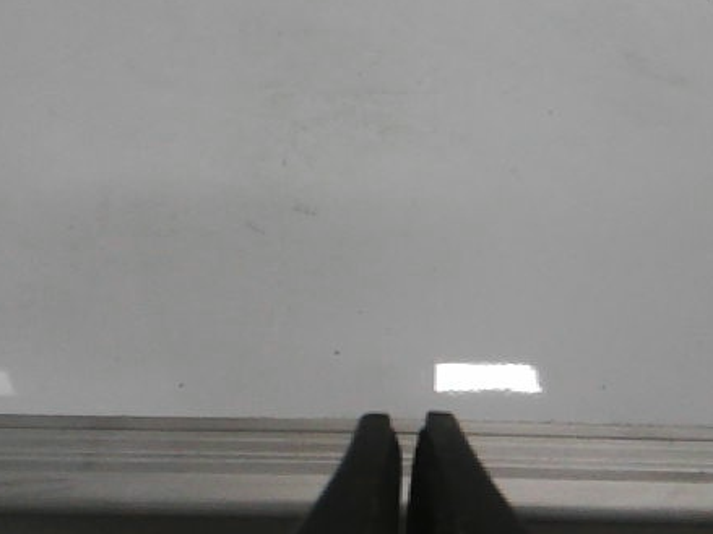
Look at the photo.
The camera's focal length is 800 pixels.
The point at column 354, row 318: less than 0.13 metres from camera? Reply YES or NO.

NO

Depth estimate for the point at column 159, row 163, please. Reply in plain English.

It's roughly 0.193 metres from the lens.

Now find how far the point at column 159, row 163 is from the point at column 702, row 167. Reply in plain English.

About 0.129 metres apart.

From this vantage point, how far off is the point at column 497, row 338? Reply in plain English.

It's 0.187 metres away.

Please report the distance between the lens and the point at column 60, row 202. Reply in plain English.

It's roughly 0.193 metres from the lens.

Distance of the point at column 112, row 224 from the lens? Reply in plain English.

Roughly 0.193 metres from the viewpoint.

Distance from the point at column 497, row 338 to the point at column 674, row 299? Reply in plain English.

Estimated: 0.043 metres.

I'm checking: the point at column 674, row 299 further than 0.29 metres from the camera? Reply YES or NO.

NO

